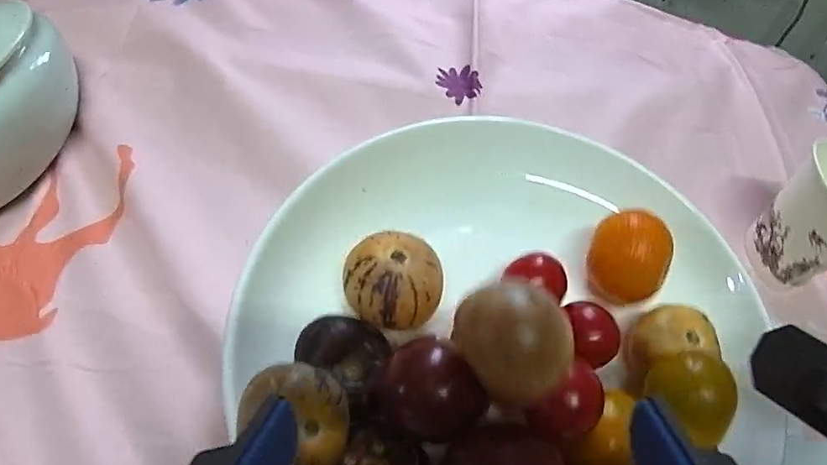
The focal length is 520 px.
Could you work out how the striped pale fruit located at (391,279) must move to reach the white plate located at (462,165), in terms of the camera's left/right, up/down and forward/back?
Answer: right by 0.027 m, up by 0.057 m, forward by 0.065 m
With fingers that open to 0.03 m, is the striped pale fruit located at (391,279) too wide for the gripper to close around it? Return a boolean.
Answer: true
